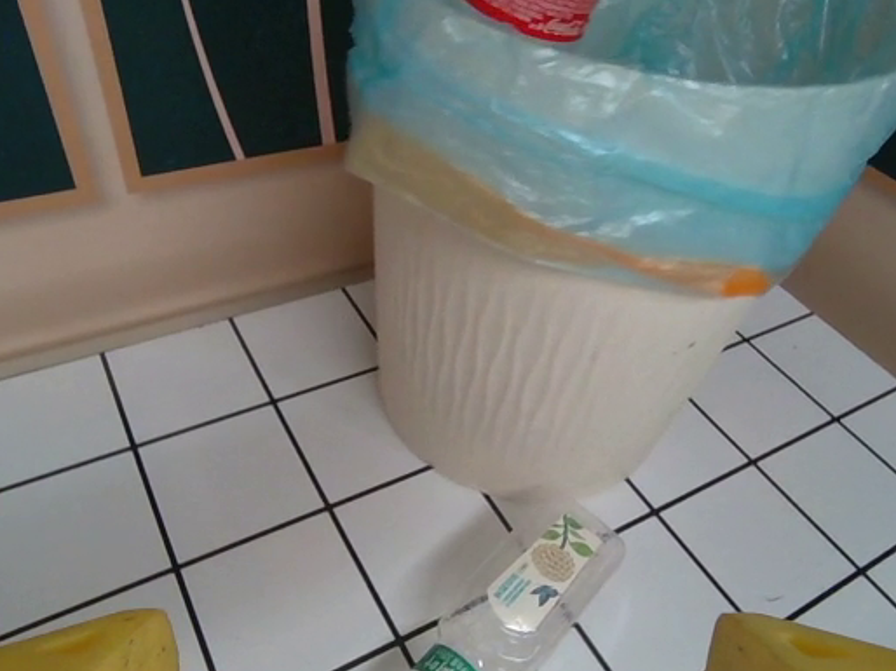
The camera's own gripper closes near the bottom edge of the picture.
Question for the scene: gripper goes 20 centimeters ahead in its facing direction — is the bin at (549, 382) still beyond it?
Yes.
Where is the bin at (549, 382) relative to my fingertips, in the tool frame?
5.6 centimeters to the right / 7.7 centimeters down / 24.6 centimeters forward.
